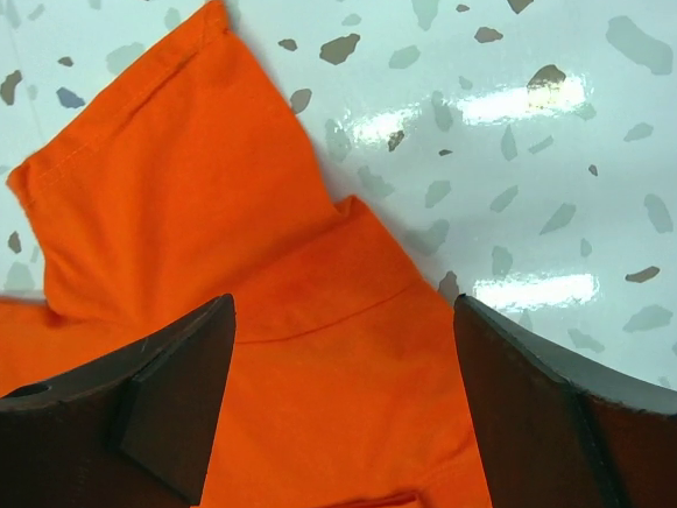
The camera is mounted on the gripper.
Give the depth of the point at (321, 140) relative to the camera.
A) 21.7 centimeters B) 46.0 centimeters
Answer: A
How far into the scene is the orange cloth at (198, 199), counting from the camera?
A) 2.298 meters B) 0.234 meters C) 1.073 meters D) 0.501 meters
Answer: B
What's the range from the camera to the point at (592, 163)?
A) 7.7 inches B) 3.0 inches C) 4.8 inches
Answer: A
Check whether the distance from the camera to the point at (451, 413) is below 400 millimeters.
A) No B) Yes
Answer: B
